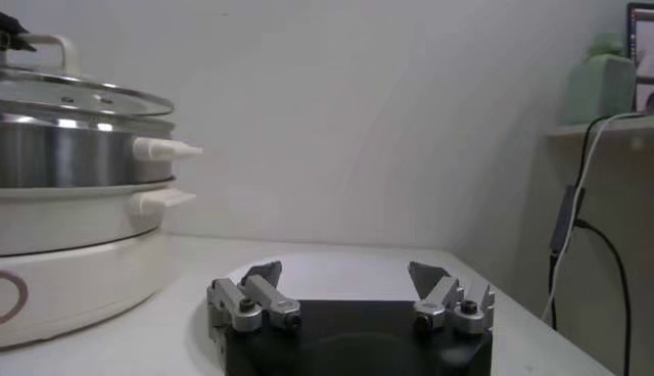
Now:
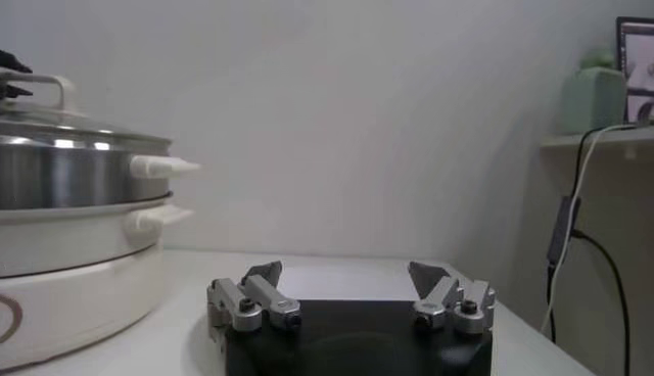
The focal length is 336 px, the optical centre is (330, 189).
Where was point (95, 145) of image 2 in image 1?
[98, 126]
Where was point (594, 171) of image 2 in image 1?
[599, 161]
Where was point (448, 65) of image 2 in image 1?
[453, 52]
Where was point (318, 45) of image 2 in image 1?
[322, 31]
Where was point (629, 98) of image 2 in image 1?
[638, 86]
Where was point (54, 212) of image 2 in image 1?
[58, 191]
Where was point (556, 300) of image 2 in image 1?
[557, 289]
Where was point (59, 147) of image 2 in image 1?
[63, 127]
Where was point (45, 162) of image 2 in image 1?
[49, 142]
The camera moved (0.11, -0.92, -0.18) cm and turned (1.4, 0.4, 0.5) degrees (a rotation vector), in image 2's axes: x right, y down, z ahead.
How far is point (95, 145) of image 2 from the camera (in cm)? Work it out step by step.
Match in image 1: (98, 126)
Lens distortion: small
With the camera's turn undone = (98, 126) rotated by (-1.4, -0.4, -0.5) degrees = (95, 136)
Parallax in y = 136 - 145 = -9 px, too small to triangulate
Depth by eye ≈ 31.9 cm
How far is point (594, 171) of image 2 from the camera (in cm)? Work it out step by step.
Match in image 1: (599, 161)
Lens distortion: small
With the camera's turn undone = (599, 161) rotated by (-1.4, -0.4, -0.5) degrees = (594, 167)
Parallax in y = 167 - 171 = -4 px, too small to triangulate
Depth by eye ≈ 73.8 cm
